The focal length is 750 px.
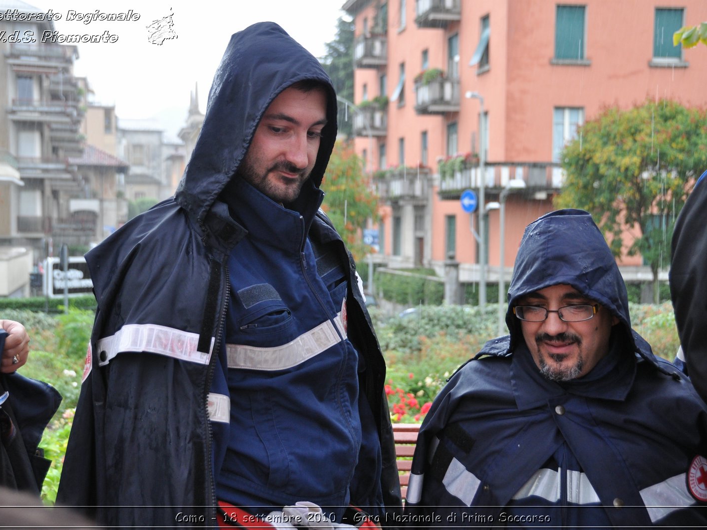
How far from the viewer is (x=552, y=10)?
1942 cm

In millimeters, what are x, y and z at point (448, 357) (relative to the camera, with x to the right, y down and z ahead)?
(1223, 1190, 9578)

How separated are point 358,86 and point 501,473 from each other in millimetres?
27416

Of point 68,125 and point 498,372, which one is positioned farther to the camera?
point 68,125

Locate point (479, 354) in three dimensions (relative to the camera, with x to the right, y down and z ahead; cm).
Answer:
(51, 36, 300)

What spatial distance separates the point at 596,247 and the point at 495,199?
18720 millimetres

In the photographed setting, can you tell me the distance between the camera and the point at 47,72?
8156 mm

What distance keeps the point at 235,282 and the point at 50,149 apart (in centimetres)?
1192

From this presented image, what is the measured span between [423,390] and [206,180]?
6048mm

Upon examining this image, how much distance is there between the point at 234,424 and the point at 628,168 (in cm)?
1452

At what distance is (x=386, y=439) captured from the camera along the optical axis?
286 centimetres

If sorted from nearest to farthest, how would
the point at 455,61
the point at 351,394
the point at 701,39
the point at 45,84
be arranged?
the point at 351,394 → the point at 701,39 → the point at 45,84 → the point at 455,61

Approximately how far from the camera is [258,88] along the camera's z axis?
7.81 feet

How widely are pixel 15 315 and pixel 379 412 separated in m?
9.37

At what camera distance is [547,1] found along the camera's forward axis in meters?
19.4

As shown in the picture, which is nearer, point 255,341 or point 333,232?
point 255,341

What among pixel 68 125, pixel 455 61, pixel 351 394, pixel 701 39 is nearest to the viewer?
pixel 351 394

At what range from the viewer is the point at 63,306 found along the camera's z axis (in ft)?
43.2

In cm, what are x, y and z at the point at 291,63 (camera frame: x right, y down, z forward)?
(-20, -65, 243)

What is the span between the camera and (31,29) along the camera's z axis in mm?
3452

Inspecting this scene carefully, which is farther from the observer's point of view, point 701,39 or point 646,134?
point 646,134

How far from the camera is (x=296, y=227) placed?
2.48 m

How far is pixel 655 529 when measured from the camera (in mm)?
2543
